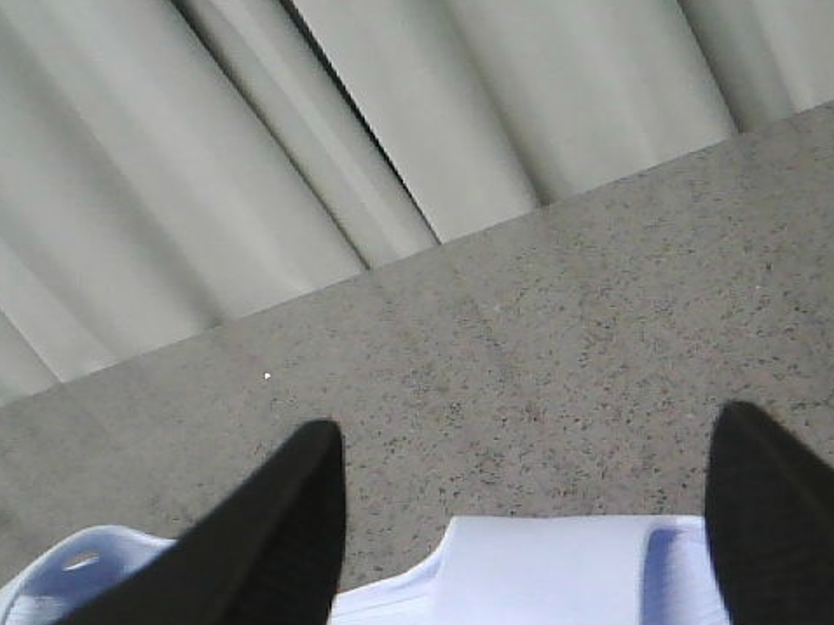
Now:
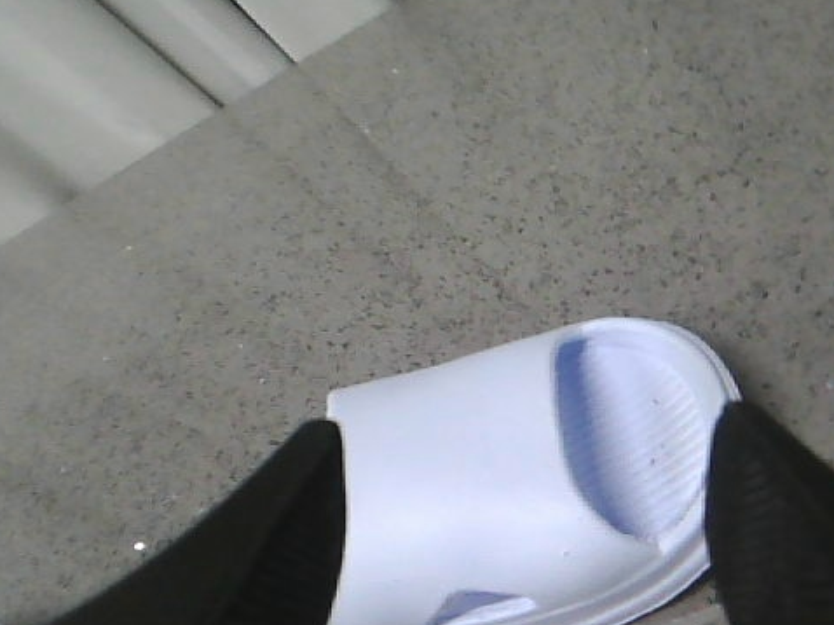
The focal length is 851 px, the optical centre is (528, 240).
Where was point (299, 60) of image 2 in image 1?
[445, 241]
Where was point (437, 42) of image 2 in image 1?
[571, 247]
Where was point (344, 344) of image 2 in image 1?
[454, 493]
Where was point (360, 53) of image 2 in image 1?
[500, 244]
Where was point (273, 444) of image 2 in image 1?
[377, 570]
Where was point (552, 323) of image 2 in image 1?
[648, 507]
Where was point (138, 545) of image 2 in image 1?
out of view
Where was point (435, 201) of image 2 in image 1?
[553, 382]
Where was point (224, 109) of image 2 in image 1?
[370, 271]
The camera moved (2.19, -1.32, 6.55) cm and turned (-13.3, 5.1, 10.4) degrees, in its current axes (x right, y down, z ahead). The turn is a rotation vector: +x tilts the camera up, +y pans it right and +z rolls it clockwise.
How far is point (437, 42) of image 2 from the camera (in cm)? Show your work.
In image 1: (571, 247)
Lens distortion: small
Without the rotation = (571, 247) rotated by (13.3, -5.1, -10.4) degrees = (478, 46)
Parallax in x = 478 - 437 = 41 px
Pixels from centre = 478 - 528 = -50 px
Depth = (focal length * move right - pixels from centre * move ahead) / parallax = (851 * 2.19 - (-50) * 6.55) / 41 = (1863.69 - (-327.5)) / 41 = 2191.19 / 41 = 53.4 cm
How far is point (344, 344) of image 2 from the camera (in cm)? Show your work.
In image 1: (454, 493)
Lens distortion: small
Without the rotation = (454, 493) rotated by (13.3, -5.1, -10.4) degrees = (410, 306)
Parallax in x = 410 - 344 = 66 px
Pixels from centre = 410 - 528 = -118 px
Depth = (focal length * move right - pixels from centre * move ahead) / parallax = (851 * 2.19 - (-118) * 6.55) / 66 = (1863.69 - (-772.9)) / 66 = 2636.59 / 66 = 39.9 cm
